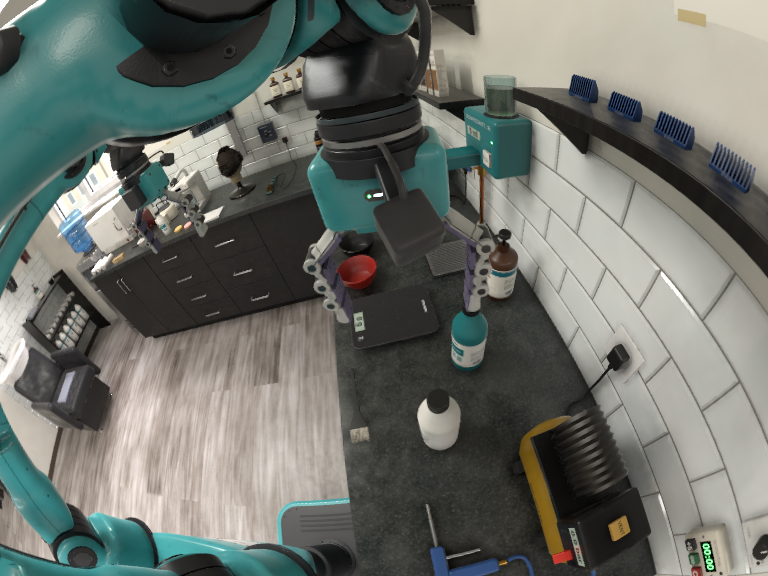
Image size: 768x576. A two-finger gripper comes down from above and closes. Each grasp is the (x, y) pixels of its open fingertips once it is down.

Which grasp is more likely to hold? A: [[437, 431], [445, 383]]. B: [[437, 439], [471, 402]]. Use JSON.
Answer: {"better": "A", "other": "misses"}

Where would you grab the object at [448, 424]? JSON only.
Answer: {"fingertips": [[416, 422], [463, 413]]}

